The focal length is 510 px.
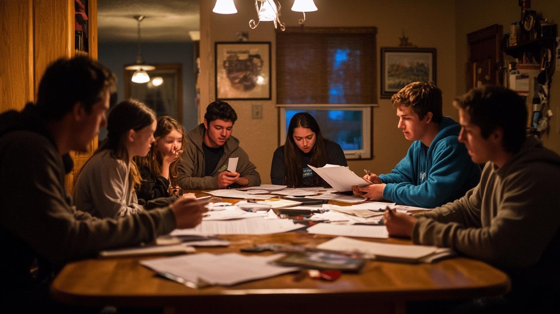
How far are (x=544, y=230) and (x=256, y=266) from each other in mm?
756

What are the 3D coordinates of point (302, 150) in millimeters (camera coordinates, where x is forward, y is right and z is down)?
(3678, 161, -45)

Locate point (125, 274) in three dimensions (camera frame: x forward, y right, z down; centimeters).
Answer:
(119, -36, 27)

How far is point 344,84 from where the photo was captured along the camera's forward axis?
17.1 ft

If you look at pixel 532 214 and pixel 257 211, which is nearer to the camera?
pixel 532 214

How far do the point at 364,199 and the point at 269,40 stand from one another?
2.83m

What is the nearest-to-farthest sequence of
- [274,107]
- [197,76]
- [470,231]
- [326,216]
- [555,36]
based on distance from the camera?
[470,231]
[326,216]
[555,36]
[274,107]
[197,76]

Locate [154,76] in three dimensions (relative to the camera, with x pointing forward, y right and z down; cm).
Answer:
(988, -242, -155)

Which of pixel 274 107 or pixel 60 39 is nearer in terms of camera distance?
pixel 60 39

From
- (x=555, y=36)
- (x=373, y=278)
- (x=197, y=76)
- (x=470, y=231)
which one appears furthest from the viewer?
(x=197, y=76)

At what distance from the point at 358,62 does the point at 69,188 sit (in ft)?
10.6

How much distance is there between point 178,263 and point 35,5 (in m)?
2.17

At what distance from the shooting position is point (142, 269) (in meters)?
1.23

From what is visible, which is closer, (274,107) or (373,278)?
(373,278)

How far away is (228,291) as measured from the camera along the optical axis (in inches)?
41.8

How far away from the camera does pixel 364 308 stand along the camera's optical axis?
130cm

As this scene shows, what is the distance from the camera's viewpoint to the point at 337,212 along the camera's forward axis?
2139 mm

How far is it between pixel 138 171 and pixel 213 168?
117 centimetres

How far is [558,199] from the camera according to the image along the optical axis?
1.36 meters

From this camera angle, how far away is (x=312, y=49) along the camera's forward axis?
517 centimetres

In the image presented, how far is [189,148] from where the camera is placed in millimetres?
3543

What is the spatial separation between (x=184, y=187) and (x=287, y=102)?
2155mm

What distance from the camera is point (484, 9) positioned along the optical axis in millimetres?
4711
